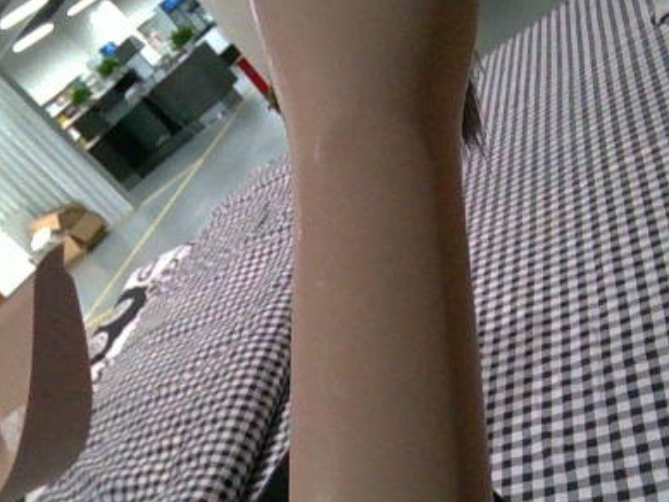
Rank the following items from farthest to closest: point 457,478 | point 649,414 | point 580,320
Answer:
point 580,320 > point 649,414 > point 457,478

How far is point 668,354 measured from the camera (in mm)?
637

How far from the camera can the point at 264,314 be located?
114.8 centimetres

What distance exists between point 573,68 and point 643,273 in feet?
2.269

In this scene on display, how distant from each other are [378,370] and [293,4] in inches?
2.21

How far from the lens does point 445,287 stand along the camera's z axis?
0.082 m

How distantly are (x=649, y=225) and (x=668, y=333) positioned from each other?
7.30 inches

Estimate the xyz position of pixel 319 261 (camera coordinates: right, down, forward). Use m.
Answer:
(-0.002, 0.001, 0.085)

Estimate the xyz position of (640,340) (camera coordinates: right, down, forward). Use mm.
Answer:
(299, 88, 673)

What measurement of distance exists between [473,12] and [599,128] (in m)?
1.041

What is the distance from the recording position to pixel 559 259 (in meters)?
0.864

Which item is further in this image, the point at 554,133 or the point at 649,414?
the point at 554,133

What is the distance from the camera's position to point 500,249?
973 millimetres

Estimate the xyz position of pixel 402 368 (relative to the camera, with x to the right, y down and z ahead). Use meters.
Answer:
(0.008, 0.013, 0.076)

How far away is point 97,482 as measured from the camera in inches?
40.86

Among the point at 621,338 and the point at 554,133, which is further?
the point at 554,133

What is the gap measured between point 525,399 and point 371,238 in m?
0.673

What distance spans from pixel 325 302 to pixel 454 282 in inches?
0.62

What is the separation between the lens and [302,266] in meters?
0.087

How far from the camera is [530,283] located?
86.6 cm

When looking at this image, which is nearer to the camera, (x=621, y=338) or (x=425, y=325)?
(x=425, y=325)

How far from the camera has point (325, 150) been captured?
0.092m

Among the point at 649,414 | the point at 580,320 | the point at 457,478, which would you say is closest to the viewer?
the point at 457,478
